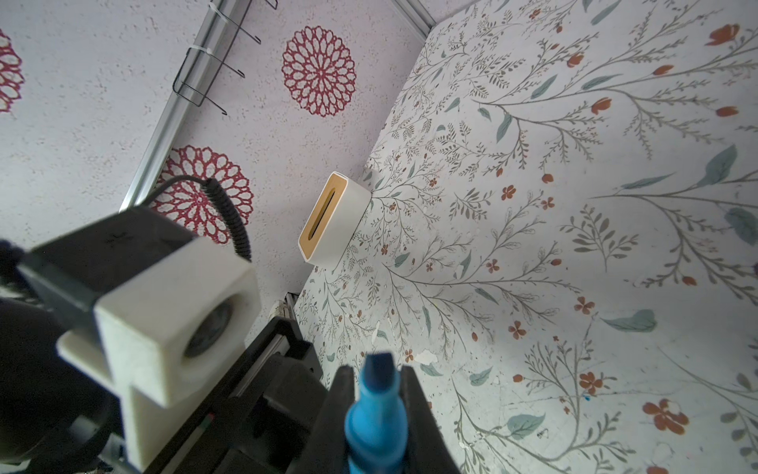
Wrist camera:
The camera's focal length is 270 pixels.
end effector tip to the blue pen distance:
4cm
